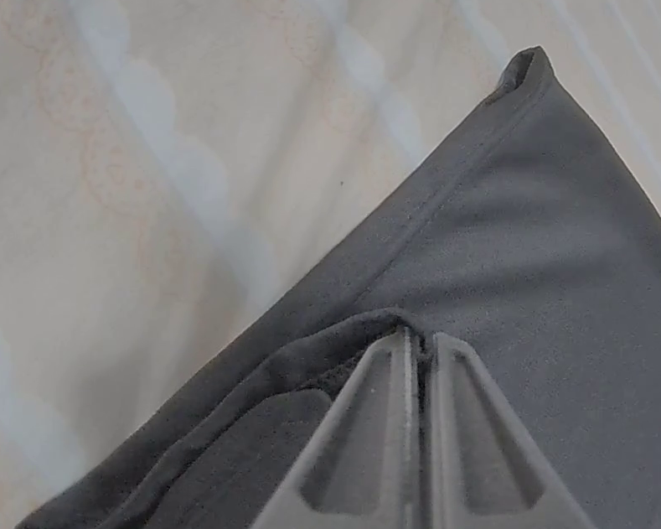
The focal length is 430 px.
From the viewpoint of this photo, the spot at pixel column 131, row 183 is 12.2 cm away.
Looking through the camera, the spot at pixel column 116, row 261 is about 12.0 cm away.
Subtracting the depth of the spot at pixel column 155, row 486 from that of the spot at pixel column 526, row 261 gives 5.4 cm.
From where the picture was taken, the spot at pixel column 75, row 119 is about 11.5 cm away.
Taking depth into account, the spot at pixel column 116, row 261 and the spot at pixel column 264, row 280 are 4.2 cm apart.
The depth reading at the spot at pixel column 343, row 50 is 14.8 cm.
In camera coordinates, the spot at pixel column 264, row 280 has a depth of 13.5 cm.
